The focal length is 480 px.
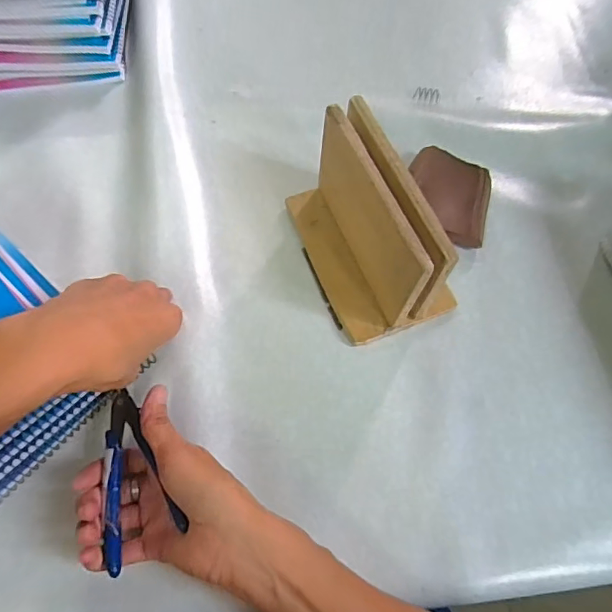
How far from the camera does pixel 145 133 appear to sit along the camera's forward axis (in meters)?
0.491

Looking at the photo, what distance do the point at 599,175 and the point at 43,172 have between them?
0.555 meters

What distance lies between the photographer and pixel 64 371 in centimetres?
24.1

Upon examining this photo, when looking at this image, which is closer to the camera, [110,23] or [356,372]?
[356,372]

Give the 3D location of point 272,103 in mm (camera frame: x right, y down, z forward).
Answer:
(-37, -219, 521)

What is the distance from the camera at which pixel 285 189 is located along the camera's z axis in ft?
1.558

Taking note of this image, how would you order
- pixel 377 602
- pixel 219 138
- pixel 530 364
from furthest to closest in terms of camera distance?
pixel 219 138
pixel 530 364
pixel 377 602

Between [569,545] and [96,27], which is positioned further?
[96,27]

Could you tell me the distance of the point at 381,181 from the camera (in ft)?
1.114

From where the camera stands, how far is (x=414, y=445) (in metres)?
0.377

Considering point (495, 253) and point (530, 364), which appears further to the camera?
point (495, 253)

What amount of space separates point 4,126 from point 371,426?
47.6 centimetres

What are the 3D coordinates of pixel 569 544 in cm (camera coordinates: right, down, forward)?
(19.2, 17.4, 35.0)

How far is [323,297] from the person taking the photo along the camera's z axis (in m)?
0.424

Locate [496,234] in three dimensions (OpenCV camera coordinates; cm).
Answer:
(18.1, -6.9, 45.8)

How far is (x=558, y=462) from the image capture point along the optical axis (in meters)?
0.373

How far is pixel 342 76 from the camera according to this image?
54.0 centimetres

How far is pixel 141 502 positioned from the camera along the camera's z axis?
1.103 ft

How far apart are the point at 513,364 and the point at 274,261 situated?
0.740 ft

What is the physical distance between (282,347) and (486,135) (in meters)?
0.314

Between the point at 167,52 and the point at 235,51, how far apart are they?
7.6cm

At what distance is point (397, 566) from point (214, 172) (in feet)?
1.247

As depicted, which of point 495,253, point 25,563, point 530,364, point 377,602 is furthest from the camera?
point 495,253
